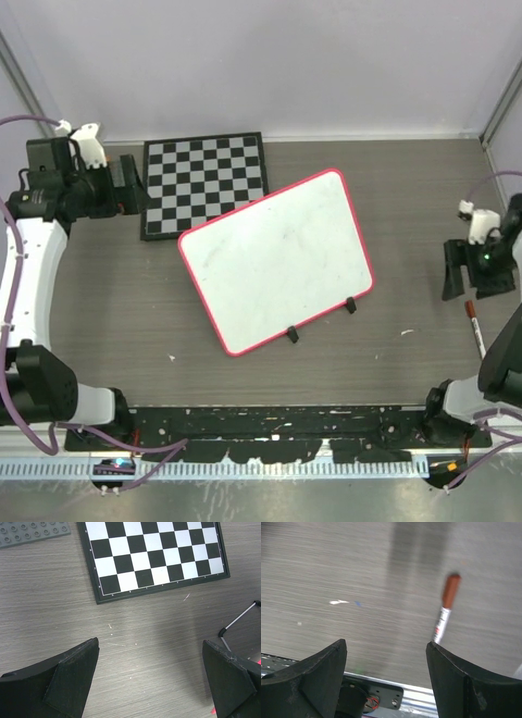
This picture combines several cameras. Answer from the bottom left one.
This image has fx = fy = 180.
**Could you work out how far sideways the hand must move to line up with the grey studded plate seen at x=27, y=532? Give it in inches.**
left by 8.8 inches

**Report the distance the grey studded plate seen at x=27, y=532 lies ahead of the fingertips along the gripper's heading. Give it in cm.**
24.1 centimeters

